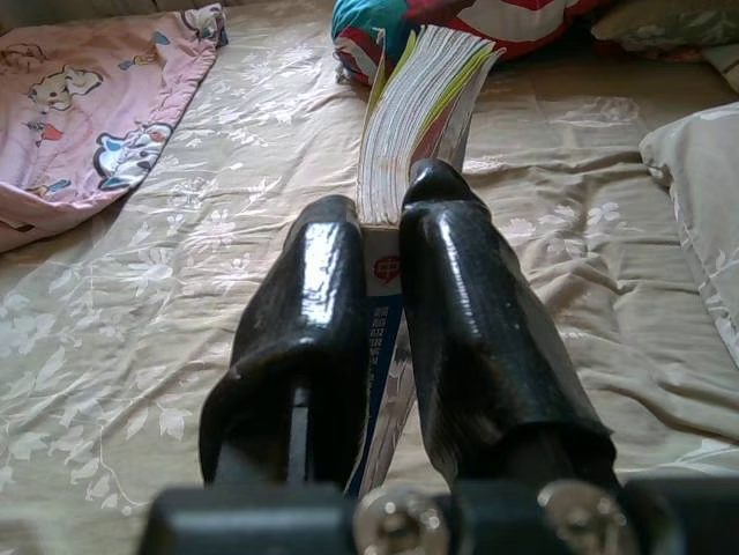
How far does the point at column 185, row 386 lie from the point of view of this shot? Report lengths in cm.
51.1 cm from the camera.
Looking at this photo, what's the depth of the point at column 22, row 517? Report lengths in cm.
The depth is 43.8 cm.
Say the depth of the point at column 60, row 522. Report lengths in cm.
43.1 cm.
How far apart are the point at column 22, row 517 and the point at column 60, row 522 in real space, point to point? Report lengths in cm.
My estimate is 4.1 cm.
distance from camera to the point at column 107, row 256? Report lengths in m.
Estimated at 0.679 m.
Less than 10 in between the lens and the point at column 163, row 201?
No
